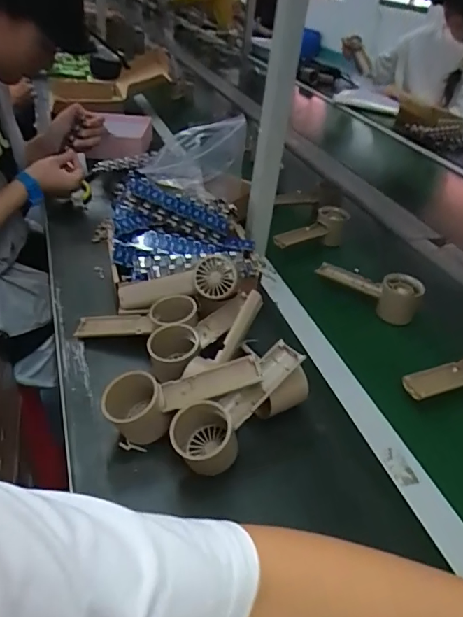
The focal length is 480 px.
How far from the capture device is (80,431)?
0.52 m

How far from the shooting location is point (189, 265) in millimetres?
661

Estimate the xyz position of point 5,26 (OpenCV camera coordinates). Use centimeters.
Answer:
(-35.4, -44.3, 75.4)

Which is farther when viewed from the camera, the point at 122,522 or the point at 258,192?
the point at 258,192

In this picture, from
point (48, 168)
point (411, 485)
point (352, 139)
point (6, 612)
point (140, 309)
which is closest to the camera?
point (6, 612)

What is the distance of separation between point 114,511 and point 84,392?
1.048 ft

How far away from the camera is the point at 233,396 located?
48.6cm

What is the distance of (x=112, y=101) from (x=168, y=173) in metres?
0.75

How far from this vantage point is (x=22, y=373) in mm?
952

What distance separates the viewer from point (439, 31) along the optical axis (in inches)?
77.93

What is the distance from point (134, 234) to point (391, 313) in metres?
0.39

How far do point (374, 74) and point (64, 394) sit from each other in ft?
6.61

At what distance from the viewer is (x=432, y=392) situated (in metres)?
0.56

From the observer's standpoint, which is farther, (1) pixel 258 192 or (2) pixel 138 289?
(1) pixel 258 192

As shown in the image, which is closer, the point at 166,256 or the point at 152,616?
the point at 152,616

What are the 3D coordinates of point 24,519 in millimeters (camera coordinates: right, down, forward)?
(-89, 91, 207)

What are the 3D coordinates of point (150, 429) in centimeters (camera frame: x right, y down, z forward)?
(-8.3, 12.2, 48.6)

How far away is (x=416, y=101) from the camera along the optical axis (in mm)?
1818

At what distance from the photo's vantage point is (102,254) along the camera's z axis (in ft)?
2.65

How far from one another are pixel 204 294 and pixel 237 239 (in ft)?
0.50

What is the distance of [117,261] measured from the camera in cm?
66.8

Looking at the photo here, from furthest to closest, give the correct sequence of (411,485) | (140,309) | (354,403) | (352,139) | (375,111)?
1. (352,139)
2. (375,111)
3. (140,309)
4. (354,403)
5. (411,485)

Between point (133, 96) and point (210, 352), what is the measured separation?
3.837 ft
